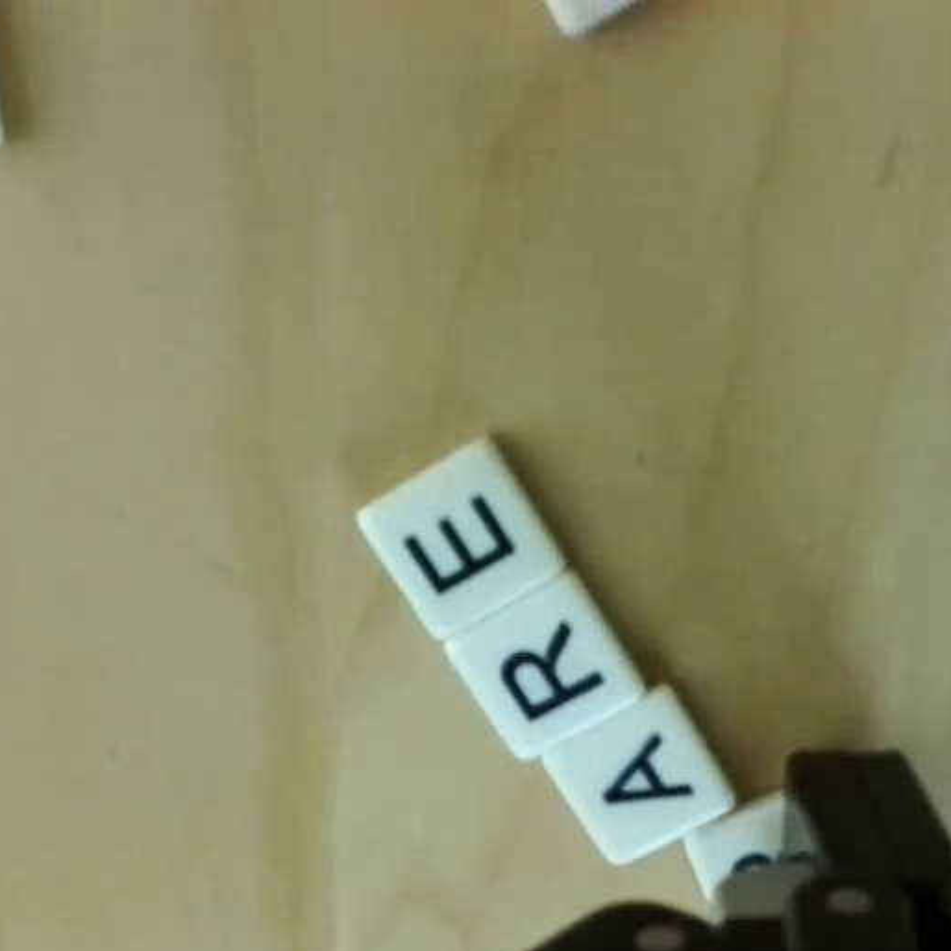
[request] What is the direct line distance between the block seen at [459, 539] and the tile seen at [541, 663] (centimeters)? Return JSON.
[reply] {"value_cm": 1.8}
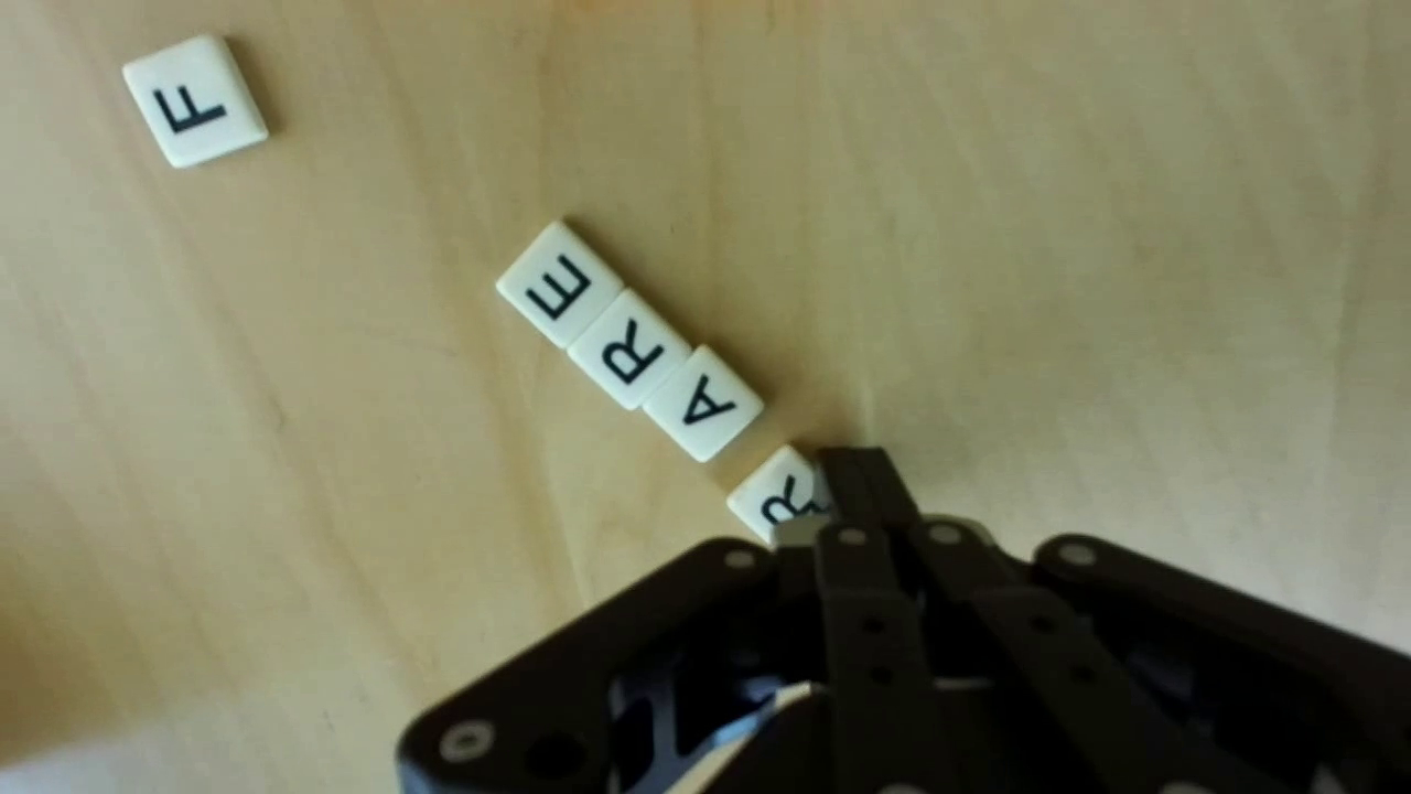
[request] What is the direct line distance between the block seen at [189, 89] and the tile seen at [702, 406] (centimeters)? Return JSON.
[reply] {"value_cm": 11.0}
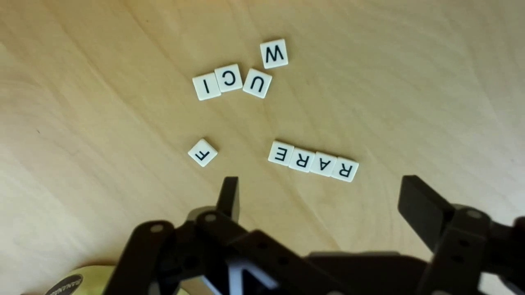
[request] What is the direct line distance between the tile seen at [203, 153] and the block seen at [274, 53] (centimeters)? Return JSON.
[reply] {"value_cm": 10.1}
